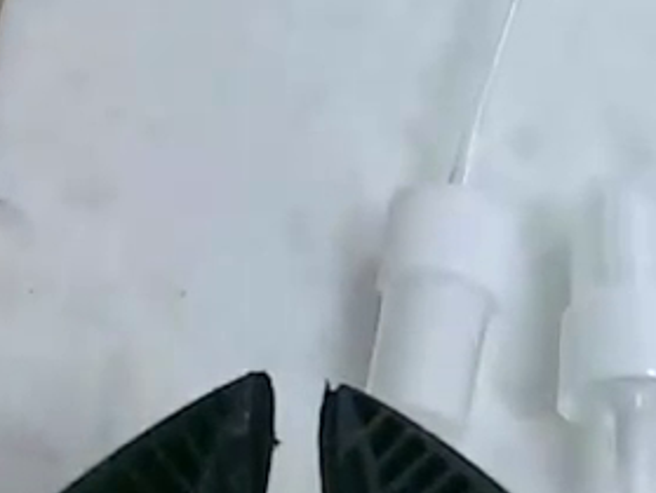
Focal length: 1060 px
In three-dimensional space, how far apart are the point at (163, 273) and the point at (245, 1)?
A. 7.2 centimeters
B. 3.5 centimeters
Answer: A.
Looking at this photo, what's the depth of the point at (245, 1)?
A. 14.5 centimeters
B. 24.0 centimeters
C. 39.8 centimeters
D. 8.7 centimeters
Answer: B.
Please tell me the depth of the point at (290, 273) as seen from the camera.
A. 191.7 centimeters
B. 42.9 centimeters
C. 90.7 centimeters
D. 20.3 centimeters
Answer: D.
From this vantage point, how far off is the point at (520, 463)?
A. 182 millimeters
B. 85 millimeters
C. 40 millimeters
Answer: A.
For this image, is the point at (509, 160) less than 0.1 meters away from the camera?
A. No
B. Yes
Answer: A.
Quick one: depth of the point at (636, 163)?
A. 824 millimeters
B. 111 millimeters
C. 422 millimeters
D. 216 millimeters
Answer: D.
